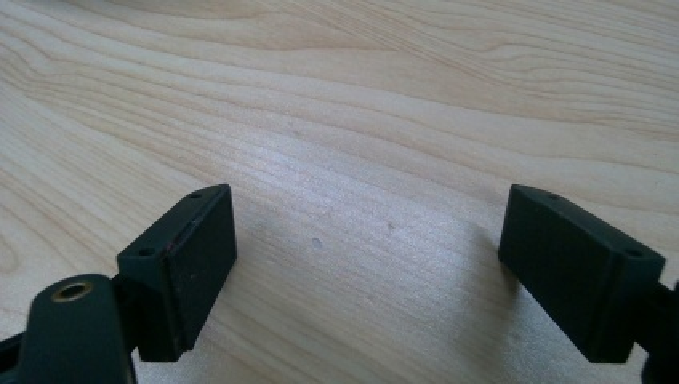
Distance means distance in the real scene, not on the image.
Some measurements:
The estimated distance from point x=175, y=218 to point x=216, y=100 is 72 mm.
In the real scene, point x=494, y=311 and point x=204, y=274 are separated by 75 mm, point to point.
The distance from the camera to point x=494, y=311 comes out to 94 mm.
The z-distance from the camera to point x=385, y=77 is 133 mm.
